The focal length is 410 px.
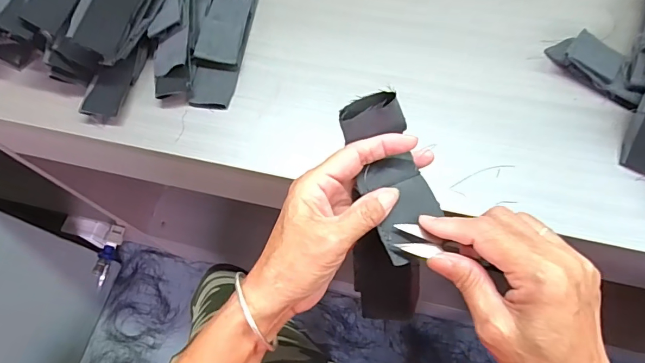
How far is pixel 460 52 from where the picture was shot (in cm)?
49.1

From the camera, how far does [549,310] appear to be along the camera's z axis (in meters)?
0.22

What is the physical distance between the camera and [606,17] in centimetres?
46.9

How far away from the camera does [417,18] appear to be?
50.5 centimetres

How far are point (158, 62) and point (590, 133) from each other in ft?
1.51

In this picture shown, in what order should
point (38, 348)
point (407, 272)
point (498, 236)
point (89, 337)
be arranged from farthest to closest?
point (89, 337) > point (38, 348) > point (407, 272) > point (498, 236)

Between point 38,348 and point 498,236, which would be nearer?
point 498,236

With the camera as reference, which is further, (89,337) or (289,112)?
(89,337)

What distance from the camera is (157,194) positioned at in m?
0.95

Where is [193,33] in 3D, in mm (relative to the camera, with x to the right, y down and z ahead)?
(-146, -166, 467)

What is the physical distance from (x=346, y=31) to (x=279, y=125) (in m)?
0.15

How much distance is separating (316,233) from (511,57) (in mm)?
357

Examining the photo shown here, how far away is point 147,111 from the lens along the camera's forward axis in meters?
0.45

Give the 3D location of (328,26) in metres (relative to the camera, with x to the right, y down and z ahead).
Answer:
(0.008, -0.189, 0.504)

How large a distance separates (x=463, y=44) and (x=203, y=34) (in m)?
0.30

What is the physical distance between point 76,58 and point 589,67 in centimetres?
53.2

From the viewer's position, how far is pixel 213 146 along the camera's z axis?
444 mm

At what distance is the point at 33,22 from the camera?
42.2cm

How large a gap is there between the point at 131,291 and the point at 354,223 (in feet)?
3.47

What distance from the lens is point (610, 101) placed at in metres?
0.42

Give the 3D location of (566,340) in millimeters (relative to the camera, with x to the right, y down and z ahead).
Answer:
(128, 84, 218)

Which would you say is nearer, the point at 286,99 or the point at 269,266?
the point at 269,266

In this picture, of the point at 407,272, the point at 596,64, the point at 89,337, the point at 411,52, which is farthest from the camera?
the point at 89,337
